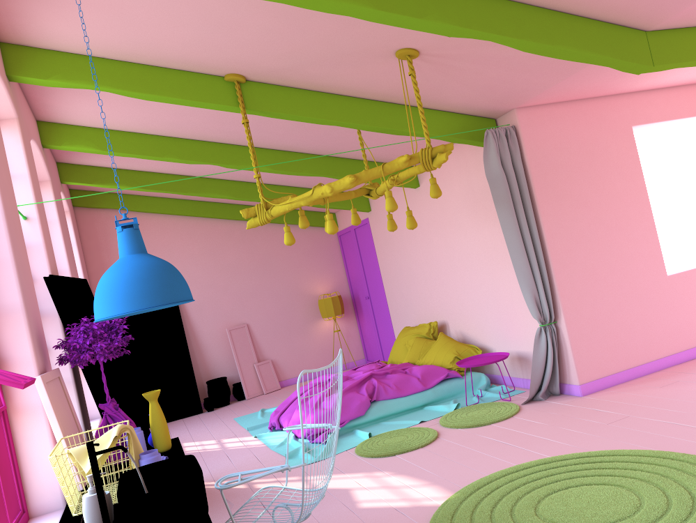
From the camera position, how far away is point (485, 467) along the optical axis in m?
4.70

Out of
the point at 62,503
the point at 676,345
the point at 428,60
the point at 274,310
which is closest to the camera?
the point at 62,503

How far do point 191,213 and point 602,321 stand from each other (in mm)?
7183

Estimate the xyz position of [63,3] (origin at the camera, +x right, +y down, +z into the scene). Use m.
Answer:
(-2.02, -1.83, 4.41)

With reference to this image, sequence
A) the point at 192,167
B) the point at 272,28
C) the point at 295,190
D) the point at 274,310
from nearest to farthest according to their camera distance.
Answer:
the point at 272,28, the point at 192,167, the point at 295,190, the point at 274,310

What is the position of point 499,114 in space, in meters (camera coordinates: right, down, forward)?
(1.56, -1.51, 6.36)

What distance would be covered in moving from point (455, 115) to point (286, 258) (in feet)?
19.0

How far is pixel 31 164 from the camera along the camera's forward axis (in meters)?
5.46

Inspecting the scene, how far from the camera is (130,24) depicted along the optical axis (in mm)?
4677

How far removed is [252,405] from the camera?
32.6ft

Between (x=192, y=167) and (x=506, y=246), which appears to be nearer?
(x=506, y=246)

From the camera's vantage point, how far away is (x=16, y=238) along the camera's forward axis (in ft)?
12.3

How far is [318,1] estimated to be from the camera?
12.5 ft

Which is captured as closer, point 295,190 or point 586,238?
point 586,238

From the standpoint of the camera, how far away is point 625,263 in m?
6.44

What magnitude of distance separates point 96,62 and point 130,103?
1.07 m

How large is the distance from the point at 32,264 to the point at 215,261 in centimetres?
586

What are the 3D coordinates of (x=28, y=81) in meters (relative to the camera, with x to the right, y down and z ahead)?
(-2.65, -1.49, 5.13)

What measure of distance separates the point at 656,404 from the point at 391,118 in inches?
139

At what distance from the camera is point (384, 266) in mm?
10021

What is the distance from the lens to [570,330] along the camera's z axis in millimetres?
6133

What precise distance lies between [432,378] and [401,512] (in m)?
3.24

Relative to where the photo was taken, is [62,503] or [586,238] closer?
[62,503]
